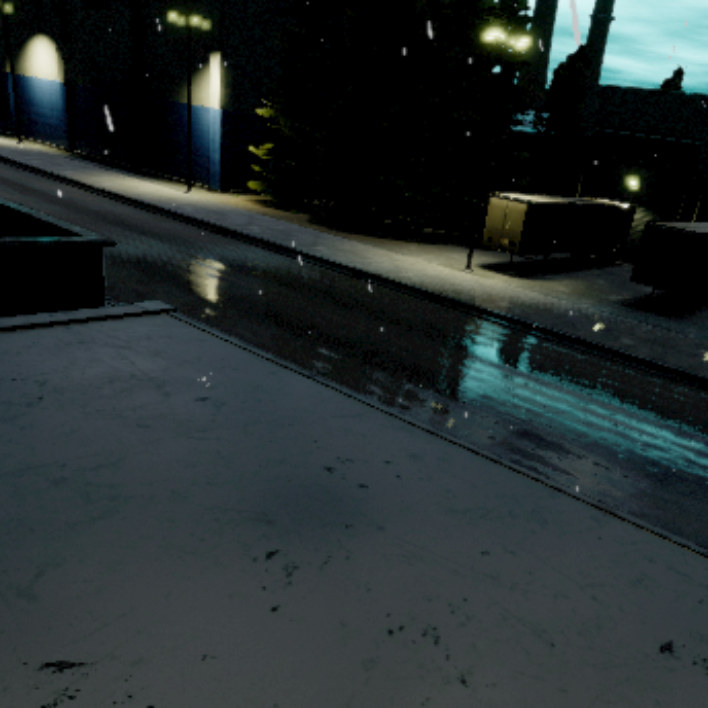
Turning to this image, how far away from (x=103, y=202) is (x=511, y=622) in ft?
132

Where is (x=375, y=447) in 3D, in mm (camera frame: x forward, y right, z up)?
(3201, 114, -470)

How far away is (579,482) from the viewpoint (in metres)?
12.5

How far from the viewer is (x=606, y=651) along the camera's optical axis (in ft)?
6.32

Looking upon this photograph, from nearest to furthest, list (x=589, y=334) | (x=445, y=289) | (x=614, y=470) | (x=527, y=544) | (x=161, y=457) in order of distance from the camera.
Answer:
(x=527, y=544) < (x=161, y=457) < (x=614, y=470) < (x=589, y=334) < (x=445, y=289)

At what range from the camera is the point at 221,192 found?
161 feet

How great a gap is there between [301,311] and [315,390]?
18613mm

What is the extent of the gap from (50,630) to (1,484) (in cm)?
90

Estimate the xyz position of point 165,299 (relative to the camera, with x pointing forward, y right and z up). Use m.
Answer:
(21.84, -5.76, 1.52)

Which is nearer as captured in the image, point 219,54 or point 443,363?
point 443,363

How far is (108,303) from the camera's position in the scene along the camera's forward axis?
19673 mm

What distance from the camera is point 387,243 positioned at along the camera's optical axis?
37678 millimetres

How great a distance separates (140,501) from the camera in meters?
2.55

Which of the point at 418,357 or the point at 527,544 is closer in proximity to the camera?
the point at 527,544

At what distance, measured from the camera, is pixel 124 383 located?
11.9ft

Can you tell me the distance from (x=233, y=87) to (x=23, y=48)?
89.0 feet

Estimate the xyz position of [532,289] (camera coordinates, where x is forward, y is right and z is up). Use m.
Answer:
(30.64, 8.36, 2.87)

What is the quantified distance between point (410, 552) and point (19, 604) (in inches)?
49.5

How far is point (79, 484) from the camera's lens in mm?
2629

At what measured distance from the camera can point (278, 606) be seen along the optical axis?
6.66ft

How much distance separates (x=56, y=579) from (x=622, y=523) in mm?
2193

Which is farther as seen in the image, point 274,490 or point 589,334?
point 589,334

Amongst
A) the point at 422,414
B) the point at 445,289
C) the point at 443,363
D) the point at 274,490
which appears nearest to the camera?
the point at 274,490
